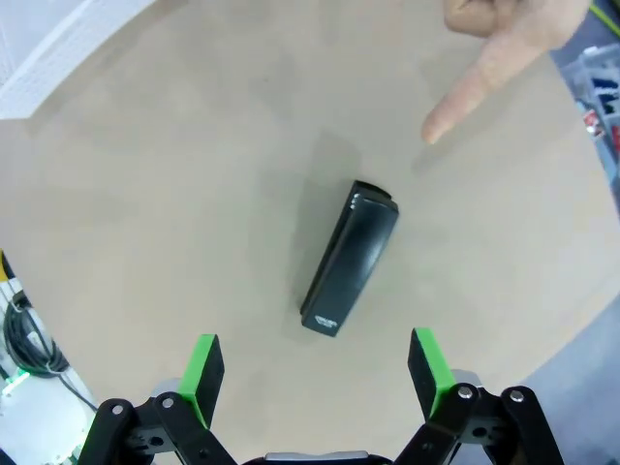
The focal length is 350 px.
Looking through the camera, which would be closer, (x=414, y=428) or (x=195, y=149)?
(x=195, y=149)

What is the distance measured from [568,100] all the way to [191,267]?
15.37 inches

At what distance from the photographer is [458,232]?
0.281 meters

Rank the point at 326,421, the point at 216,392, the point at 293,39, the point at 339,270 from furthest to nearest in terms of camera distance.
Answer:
the point at 326,421 > the point at 293,39 > the point at 339,270 > the point at 216,392

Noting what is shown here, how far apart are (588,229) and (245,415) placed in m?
0.394

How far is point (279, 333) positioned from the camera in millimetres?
297

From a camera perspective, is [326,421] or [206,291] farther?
[326,421]

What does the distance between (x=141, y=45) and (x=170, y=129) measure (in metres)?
0.090

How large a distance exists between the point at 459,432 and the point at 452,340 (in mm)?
238

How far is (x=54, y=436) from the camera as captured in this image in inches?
14.94

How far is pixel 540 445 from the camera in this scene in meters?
0.069

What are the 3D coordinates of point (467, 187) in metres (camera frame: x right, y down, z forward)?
(0.133, -0.044, 0.275)

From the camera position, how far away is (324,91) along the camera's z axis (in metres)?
0.264

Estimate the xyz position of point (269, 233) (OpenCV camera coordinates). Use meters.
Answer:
(-0.033, -0.005, 0.283)

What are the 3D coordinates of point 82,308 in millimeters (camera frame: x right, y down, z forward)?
(-228, 69, 296)

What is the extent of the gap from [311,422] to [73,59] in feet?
1.364

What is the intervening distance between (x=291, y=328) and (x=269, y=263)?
6.0cm

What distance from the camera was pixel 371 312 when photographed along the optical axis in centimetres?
29.3

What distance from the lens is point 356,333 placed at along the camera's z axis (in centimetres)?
29.6

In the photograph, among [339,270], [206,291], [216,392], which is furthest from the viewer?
[206,291]

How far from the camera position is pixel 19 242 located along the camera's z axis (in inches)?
11.24

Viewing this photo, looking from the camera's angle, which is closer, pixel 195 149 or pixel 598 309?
pixel 195 149

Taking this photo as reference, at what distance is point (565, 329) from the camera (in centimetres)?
29.7
